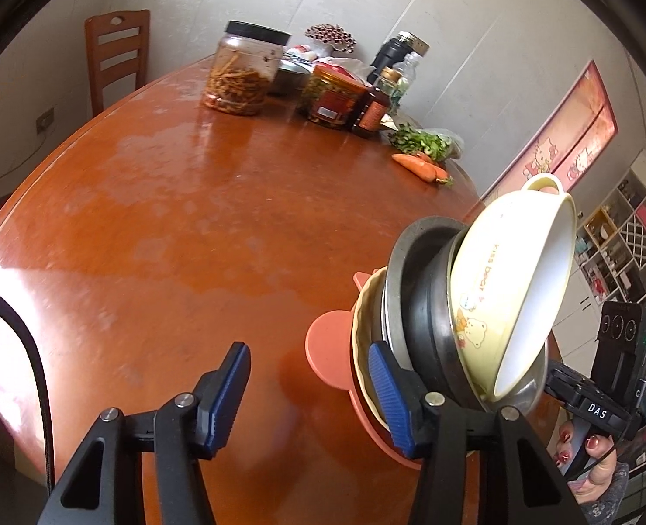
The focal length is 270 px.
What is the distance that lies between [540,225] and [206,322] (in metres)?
0.177

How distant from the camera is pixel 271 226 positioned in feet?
0.724

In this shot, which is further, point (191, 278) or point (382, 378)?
point (191, 278)

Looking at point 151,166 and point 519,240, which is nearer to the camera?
point 519,240

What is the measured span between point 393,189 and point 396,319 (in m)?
0.307

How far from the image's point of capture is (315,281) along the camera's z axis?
20.4 centimetres

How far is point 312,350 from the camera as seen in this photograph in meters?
0.142

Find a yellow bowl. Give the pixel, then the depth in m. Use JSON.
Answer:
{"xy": [502, 288], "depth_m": 0.092}

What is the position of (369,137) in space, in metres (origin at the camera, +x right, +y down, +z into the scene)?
(0.096, -0.254, 0.497)

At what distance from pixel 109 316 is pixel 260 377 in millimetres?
98

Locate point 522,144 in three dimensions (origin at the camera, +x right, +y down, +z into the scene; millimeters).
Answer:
(1324, -801, 1284)

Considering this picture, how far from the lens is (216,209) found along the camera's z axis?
0.679 ft

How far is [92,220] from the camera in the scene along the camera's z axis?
0.145 metres

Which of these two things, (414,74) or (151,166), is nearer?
(151,166)

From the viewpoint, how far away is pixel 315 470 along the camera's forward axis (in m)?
0.117

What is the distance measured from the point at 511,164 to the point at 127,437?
6.728 feet

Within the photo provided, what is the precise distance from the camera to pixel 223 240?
19.0 centimetres

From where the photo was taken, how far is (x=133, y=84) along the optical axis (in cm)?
79.0
